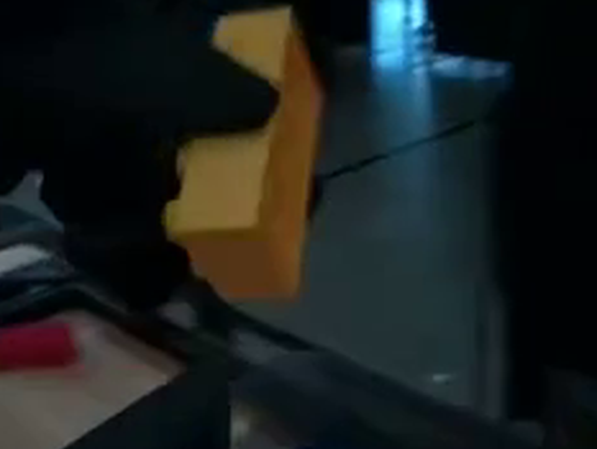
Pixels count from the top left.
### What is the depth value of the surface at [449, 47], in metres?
4.437 metres

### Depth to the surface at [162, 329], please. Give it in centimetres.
64.5 centimetres

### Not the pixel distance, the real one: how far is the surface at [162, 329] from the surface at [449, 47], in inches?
158.6 inches

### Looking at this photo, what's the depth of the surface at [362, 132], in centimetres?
401.3 centimetres

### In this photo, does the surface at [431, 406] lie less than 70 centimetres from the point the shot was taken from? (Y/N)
Y

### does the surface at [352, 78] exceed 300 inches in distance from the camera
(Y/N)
N

